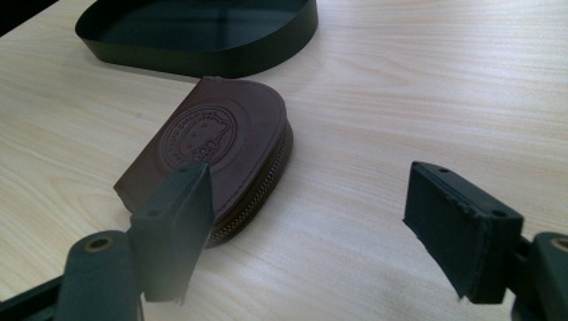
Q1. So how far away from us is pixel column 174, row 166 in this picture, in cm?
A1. 16.7 centimeters

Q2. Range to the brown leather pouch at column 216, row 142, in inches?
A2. 6.7 inches

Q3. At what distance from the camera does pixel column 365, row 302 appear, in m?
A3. 0.133 meters

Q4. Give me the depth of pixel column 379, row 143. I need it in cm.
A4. 18.4 centimeters

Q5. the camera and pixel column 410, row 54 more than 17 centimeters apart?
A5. Yes

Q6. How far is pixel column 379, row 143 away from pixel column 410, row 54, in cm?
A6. 9.3 centimeters

